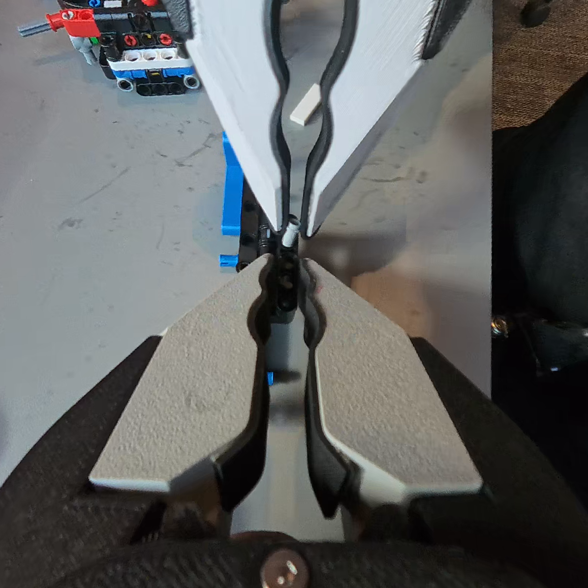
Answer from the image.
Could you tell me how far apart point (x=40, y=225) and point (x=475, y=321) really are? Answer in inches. 7.6
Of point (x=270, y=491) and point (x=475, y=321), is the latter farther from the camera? Yes.
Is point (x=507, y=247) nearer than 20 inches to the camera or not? Yes.
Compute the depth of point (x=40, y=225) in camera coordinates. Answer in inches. 6.9
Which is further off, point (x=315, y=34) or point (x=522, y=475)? point (x=315, y=34)
